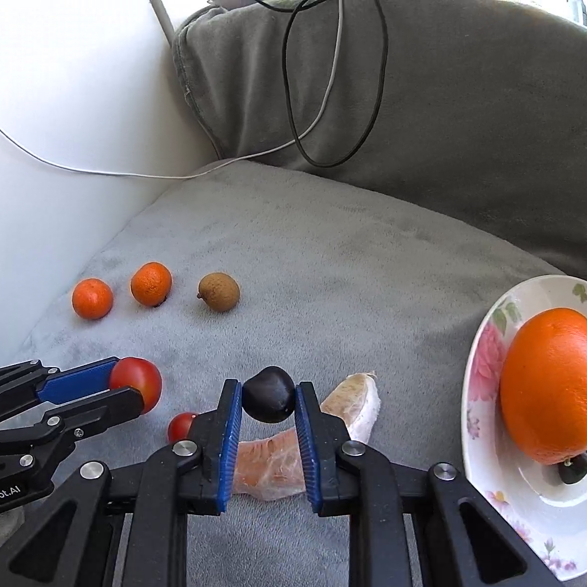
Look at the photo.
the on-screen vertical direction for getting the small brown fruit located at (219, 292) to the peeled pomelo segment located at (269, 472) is down
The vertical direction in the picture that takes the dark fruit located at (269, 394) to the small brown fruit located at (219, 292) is up.
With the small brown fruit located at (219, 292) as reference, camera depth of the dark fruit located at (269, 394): closer.
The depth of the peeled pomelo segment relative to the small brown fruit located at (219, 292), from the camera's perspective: closer.
